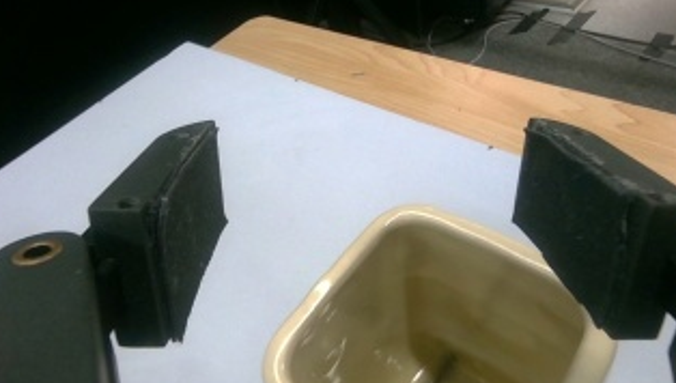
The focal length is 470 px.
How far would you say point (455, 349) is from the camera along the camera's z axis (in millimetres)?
222

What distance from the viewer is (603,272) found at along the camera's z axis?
0.080 metres

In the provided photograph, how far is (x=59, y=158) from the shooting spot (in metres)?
0.446

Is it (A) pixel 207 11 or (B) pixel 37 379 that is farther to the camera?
(A) pixel 207 11

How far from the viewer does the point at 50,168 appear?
436 millimetres

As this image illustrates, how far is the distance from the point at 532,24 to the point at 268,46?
138.1cm

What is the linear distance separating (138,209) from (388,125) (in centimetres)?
30.6

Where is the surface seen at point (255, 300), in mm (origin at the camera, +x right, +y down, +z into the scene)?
(-50, 66, 288)

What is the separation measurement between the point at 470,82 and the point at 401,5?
1221mm

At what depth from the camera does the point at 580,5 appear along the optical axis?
160.7 cm

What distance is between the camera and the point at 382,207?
12.19 inches

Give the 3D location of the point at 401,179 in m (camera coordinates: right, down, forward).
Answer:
(0.044, -0.008, 0.321)

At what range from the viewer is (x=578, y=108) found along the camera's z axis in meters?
0.352

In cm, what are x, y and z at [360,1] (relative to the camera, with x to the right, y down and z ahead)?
(7.1, -59.9, 143.6)

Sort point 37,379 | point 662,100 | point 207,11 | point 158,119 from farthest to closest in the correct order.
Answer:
point 662,100 → point 207,11 → point 158,119 → point 37,379

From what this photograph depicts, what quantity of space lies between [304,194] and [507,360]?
0.594 feet

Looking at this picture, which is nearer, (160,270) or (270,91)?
(160,270)

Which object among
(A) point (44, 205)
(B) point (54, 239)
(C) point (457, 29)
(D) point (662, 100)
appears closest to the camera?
(B) point (54, 239)

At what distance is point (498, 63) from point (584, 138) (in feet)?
5.094

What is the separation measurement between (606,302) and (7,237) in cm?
44.3

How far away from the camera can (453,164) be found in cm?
31.8

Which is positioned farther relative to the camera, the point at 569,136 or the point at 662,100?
the point at 662,100

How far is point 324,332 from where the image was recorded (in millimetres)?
157
